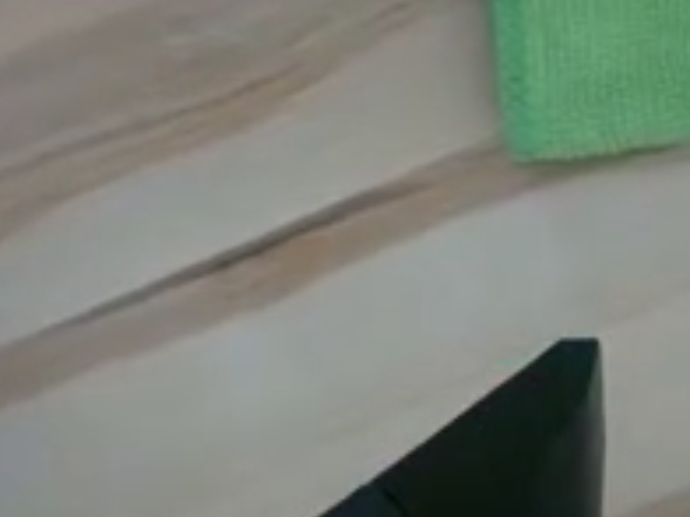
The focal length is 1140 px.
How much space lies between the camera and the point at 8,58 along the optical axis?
23.1 centimetres

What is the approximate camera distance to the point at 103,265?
0.769ft

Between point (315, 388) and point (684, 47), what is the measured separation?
0.320 feet

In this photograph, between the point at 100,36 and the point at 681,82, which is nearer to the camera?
the point at 681,82

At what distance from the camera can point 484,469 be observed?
78mm

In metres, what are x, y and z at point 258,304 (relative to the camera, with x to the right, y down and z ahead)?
(-0.015, 0.009, 0.232)

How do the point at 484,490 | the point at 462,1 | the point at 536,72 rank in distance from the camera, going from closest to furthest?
the point at 484,490, the point at 536,72, the point at 462,1

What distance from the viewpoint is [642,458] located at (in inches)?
8.93

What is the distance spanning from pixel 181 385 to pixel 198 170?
0.135 feet

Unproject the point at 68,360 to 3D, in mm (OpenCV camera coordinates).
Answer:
(-49, 19, 237)

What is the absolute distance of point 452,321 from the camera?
22.8 cm

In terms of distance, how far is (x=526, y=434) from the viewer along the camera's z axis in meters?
0.08

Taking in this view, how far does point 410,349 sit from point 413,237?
22 mm

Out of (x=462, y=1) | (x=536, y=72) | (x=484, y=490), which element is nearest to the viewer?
(x=484, y=490)

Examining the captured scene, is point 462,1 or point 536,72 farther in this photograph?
point 462,1

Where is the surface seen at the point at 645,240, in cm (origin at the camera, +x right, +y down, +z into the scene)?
(5.9, -0.3, 22.1)

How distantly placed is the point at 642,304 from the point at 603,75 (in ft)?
0.17

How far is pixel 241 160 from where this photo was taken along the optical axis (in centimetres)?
22.9

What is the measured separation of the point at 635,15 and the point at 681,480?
3.81 inches

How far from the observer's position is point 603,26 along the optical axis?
0.19m

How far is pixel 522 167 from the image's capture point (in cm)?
22.2

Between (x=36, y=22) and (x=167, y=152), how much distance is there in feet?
0.11

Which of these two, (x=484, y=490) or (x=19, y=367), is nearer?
(x=484, y=490)
